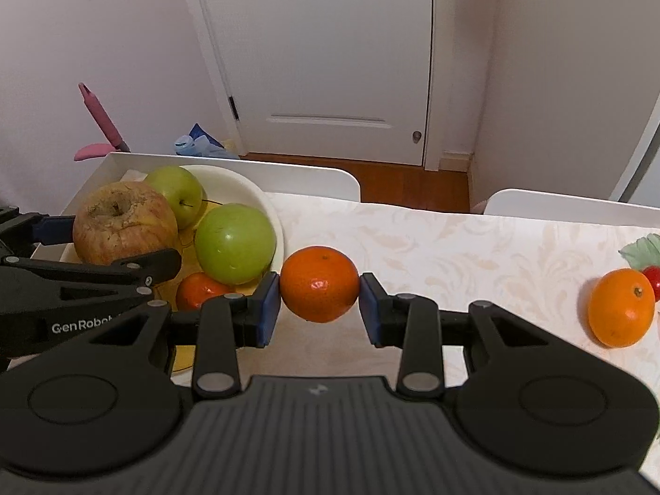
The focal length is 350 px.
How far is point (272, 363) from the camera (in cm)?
21.5
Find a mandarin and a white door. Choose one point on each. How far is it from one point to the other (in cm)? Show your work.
Mandarin: pixel (320, 285), depth ≈ 13.3 cm
White door: pixel (331, 26), depth ≈ 104.7 cm
Gap across the image ≈ 59.1 cm
Depth gap = 104.7 − 13.3 = 91.4 cm
Distance = √(gap across the image² + depth gap²) = √(59.1² + 91.4²) = 108.8 cm
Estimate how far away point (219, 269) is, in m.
0.212
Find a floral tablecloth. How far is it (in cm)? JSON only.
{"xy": [476, 247], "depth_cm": 25.4}
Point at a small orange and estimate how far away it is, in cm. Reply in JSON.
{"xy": [198, 290], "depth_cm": 21.6}
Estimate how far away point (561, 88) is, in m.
0.451
